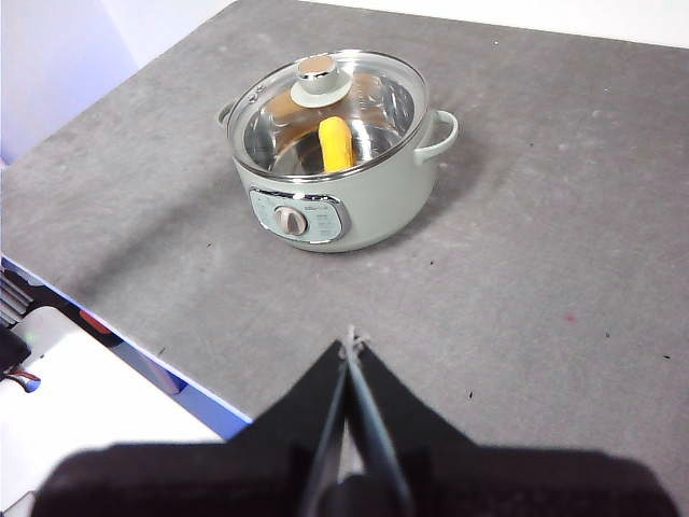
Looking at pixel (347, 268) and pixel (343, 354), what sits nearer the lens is pixel (343, 354).
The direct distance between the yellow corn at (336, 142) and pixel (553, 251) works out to 28.5 centimetres.
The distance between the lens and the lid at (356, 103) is 61.9 centimetres.
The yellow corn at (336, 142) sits 59.8 centimetres from the camera.
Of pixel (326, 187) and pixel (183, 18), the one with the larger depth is pixel (183, 18).
